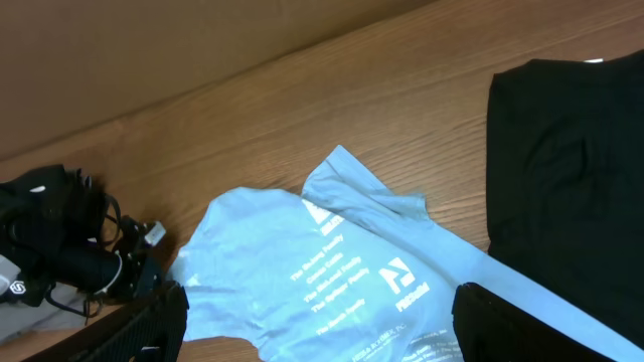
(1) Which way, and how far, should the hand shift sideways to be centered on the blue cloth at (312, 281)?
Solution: 1.3 cm left.
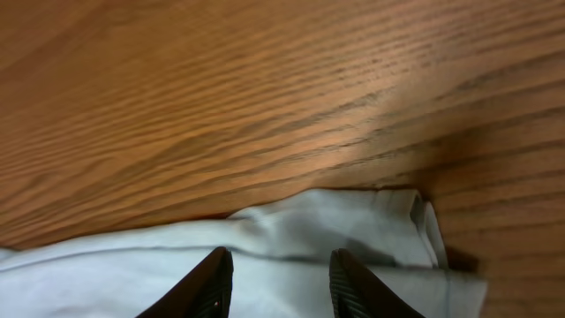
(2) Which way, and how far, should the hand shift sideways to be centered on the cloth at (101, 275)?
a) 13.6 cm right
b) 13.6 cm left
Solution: b)
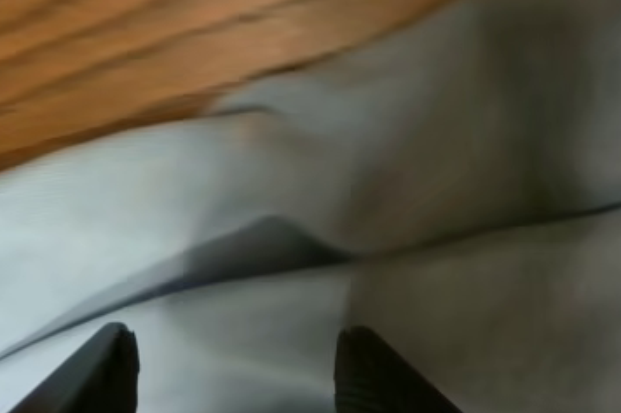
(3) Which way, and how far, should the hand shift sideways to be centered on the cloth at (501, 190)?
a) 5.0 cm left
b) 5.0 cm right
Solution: b)
